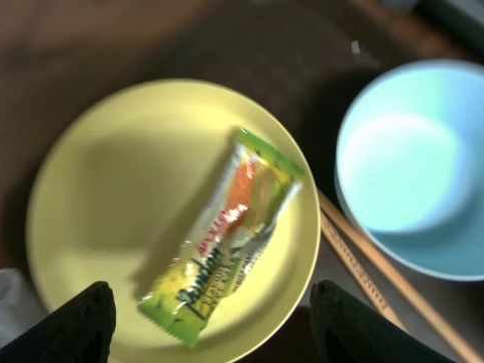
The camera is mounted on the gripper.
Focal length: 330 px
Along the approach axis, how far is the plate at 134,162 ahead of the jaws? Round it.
Roughly 15 cm.
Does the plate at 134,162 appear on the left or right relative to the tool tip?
Left.
